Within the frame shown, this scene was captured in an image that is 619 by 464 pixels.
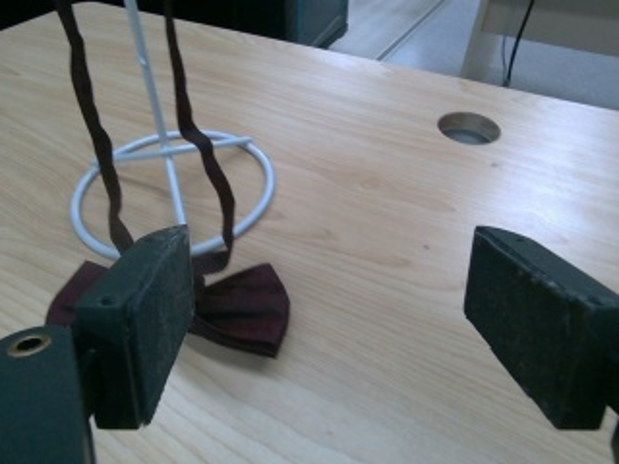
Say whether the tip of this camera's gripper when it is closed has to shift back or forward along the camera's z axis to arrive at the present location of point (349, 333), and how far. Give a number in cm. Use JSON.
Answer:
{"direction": "forward", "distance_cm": 10.0}

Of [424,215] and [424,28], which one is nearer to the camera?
[424,215]

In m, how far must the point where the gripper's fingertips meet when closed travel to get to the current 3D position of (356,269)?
0.131

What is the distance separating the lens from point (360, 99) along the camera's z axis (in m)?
0.378

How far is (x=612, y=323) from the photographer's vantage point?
0.220ft

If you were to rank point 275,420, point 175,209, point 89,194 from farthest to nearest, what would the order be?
point 89,194 > point 175,209 > point 275,420

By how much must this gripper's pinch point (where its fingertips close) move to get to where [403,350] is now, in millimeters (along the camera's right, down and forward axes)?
(40, 52, 94)

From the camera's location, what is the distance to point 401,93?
385 mm

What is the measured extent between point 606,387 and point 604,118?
365mm

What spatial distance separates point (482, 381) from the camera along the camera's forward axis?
196 mm

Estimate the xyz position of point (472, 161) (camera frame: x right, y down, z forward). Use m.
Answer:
(0.120, -0.052, 0.312)

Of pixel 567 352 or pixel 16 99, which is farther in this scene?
pixel 16 99

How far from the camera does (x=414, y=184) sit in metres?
0.293

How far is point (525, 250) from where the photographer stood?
0.289 ft

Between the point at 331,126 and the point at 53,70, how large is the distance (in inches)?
11.94

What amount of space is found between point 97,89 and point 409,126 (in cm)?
29.0

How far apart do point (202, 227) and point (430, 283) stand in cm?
14.1

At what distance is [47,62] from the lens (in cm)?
43.5

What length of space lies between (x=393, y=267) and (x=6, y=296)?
8.51 inches

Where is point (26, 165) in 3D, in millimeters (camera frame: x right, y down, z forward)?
(-214, -51, 310)

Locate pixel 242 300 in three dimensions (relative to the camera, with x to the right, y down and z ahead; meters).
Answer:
(-0.034, 0.035, 0.212)

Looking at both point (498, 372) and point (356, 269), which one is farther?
point (356, 269)

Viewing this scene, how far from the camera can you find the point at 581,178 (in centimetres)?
29.8

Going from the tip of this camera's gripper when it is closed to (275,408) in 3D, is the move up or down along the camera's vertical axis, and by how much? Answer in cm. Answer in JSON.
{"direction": "down", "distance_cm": 7.3}

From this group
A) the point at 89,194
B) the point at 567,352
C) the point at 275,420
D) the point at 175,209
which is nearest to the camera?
the point at 567,352

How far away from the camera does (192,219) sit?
0.270 metres

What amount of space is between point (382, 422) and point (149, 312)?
0.470 ft
